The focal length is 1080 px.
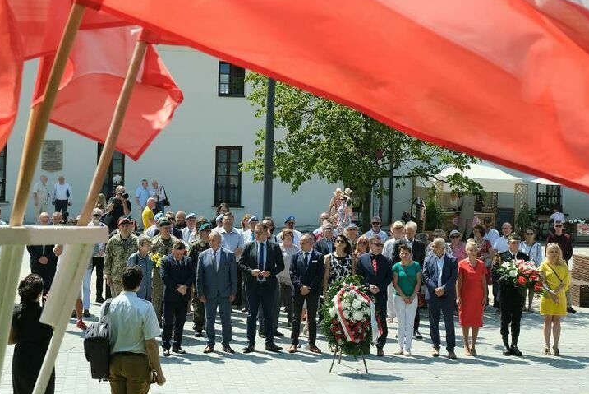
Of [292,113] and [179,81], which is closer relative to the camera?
[292,113]

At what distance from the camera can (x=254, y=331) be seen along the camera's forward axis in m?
16.8

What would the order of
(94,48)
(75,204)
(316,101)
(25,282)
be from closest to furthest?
1. (94,48)
2. (25,282)
3. (316,101)
4. (75,204)

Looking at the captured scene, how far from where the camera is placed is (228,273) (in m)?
16.7

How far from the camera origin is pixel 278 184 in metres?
39.8

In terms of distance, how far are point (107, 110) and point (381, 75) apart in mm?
2131

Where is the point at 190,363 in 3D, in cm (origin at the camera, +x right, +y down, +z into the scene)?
(-150, 238, 1562)

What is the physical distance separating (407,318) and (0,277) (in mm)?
13456

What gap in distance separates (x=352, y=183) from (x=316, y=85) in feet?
65.0

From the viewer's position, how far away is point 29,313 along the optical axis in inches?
391

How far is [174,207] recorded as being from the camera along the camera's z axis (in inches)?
1573

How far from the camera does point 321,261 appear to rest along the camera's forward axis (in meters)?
17.3

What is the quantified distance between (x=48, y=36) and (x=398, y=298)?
12831 millimetres

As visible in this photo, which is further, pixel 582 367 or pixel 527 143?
pixel 582 367

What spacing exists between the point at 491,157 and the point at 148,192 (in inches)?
1286

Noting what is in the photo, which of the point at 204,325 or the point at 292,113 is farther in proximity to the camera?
the point at 292,113

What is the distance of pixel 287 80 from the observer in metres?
3.88

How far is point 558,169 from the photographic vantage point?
3.79 m

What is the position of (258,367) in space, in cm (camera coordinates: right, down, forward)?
(-51, 240, 1539)

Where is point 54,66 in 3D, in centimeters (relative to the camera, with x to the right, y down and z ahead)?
(-82, -45, 365)

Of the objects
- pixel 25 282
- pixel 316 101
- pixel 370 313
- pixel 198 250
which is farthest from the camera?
pixel 316 101

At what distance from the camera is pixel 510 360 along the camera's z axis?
16610 millimetres

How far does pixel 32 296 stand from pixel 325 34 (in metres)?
6.59
